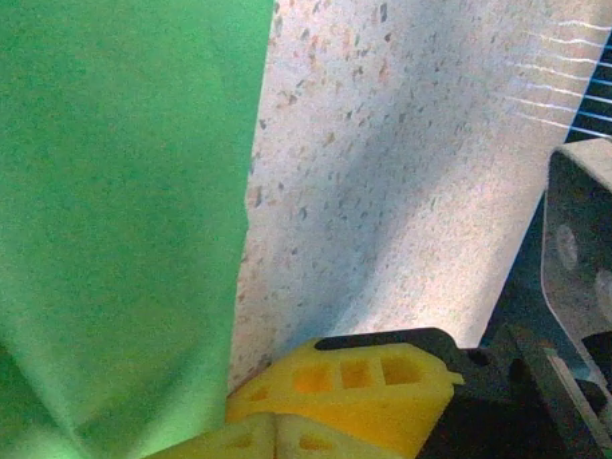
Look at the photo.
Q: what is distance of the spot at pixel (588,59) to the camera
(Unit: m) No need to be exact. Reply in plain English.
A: The spot at pixel (588,59) appears at a camera distance of 0.47 metres.
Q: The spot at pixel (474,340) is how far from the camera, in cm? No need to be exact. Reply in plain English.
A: Along the camera's viewing axis, the spot at pixel (474,340) is 57 centimetres out.
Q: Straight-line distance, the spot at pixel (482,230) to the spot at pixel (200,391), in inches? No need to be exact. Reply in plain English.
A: Between the spot at pixel (482,230) and the spot at pixel (200,391), the distance is 11 inches.
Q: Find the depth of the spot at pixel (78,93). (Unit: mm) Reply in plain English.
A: From where the picture was taken, the spot at pixel (78,93) is about 66 millimetres away.
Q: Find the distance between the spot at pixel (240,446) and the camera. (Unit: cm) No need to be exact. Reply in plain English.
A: The spot at pixel (240,446) lies at roughly 8 centimetres from the camera.
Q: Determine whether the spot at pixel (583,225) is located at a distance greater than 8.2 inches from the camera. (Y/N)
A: N
